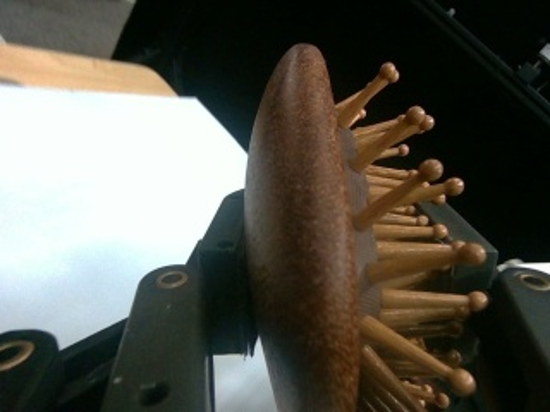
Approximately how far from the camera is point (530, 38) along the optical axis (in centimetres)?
88.7

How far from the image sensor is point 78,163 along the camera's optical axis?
338mm

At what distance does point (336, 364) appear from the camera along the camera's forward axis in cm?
6.2

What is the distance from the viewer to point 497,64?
912 mm

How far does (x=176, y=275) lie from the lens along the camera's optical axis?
7.7cm

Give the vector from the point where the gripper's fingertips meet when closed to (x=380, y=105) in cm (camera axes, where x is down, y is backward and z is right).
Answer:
(-30.3, -97.0, 29.6)

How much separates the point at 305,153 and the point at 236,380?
0.259 metres

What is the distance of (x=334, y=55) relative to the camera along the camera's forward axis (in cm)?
112.6

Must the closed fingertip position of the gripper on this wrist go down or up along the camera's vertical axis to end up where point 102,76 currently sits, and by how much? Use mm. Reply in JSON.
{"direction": "up", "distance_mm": 175}

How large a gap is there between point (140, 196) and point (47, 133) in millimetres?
97

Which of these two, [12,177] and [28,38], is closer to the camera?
[12,177]

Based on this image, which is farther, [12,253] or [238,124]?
[238,124]

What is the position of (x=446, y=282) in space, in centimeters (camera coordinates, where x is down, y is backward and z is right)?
(1.7, -7.8, 3.7)

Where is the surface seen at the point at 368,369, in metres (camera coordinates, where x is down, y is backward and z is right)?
(0.031, -0.070, 0.018)

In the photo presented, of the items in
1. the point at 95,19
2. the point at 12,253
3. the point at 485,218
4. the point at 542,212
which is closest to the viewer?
the point at 12,253

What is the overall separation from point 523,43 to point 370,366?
1.115 m

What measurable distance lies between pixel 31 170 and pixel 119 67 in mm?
283

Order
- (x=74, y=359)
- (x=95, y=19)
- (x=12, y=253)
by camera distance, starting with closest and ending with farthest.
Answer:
(x=74, y=359)
(x=12, y=253)
(x=95, y=19)

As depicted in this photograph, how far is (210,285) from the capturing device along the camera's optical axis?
8.0cm

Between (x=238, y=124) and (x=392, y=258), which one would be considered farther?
(x=238, y=124)

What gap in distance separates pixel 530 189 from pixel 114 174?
3.283 ft

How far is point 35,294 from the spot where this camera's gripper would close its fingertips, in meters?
0.218

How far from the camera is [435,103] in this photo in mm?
1008

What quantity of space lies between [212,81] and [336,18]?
50.8cm

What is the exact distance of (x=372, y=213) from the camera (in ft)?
0.253

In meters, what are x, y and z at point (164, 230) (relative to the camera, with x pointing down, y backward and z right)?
(0.023, -0.346, -0.101)

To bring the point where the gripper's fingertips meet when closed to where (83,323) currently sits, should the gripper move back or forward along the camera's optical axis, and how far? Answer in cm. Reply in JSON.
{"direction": "forward", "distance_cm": 13.5}
